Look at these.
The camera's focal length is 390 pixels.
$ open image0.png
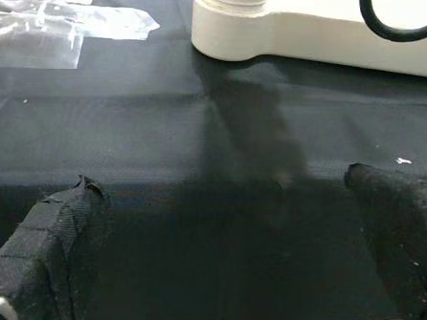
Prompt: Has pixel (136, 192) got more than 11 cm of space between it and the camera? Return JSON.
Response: {"result": true}

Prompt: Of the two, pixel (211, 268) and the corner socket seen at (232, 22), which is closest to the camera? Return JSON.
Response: {"result": "pixel (211, 268)"}

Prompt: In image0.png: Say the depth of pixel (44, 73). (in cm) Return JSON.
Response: {"result_cm": 24.0}

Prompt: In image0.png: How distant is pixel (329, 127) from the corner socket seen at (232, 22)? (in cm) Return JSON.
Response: {"result_cm": 9.9}

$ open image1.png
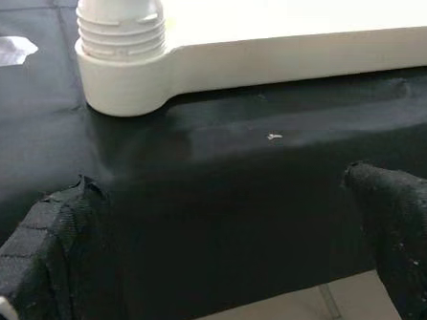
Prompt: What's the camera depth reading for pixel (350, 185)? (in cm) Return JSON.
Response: {"result_cm": 10.5}

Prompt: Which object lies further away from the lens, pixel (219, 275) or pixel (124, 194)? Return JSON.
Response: {"result": "pixel (219, 275)"}

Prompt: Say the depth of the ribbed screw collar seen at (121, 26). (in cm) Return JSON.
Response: {"result_cm": 21.6}

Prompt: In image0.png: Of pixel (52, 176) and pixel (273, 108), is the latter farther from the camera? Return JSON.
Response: {"result": true}

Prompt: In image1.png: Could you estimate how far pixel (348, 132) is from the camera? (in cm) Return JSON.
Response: {"result_cm": 24.0}

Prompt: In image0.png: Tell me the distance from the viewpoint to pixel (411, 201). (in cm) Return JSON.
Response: {"result_cm": 7.8}

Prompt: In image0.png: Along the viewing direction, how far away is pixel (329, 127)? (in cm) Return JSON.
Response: {"result_cm": 24.3}

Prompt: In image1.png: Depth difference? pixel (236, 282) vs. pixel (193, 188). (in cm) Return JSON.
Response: {"result_cm": 4.6}

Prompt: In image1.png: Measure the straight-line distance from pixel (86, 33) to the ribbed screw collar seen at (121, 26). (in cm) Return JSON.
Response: {"result_cm": 2.3}

